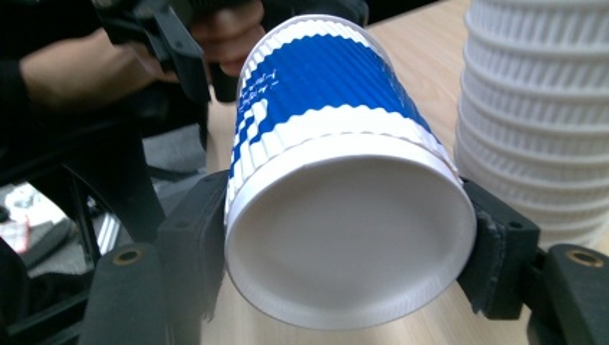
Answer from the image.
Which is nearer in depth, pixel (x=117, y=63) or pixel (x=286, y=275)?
Pixel (x=286, y=275)
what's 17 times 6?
102
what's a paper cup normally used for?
holding drinks
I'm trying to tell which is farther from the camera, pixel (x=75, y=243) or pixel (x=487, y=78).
Pixel (x=75, y=243)
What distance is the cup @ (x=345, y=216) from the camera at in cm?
6.8 centimeters
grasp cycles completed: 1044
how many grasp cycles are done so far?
1044 grasp cycles
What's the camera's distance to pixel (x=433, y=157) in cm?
6.4 centimeters
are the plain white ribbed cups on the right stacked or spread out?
They're nested together in a stack.
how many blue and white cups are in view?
There's one blue and white cup.
